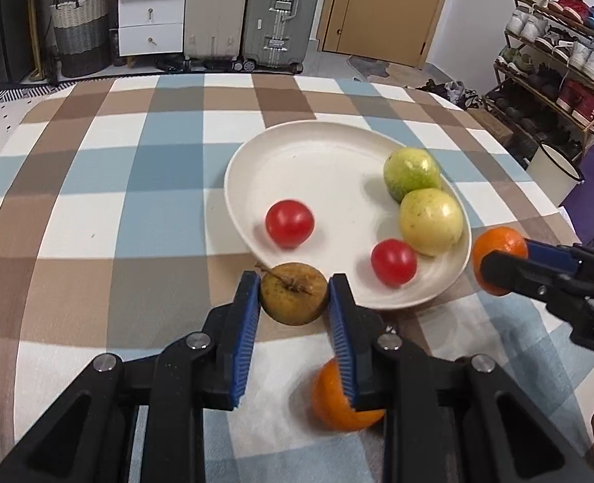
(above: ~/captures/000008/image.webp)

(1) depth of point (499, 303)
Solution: 0.277 m.
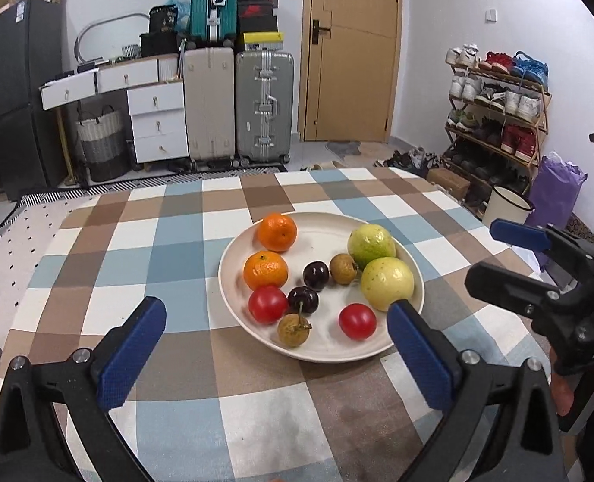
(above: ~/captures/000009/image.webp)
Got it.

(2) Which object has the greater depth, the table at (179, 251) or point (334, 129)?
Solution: Point (334, 129).
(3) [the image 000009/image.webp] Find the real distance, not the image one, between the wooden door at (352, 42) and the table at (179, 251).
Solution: 2.957 m.
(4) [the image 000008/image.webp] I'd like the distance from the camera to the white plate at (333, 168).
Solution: 0.356 m.
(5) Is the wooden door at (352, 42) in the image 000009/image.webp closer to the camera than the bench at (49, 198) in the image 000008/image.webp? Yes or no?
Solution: No.
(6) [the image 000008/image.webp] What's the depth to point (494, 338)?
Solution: 0.251 m.
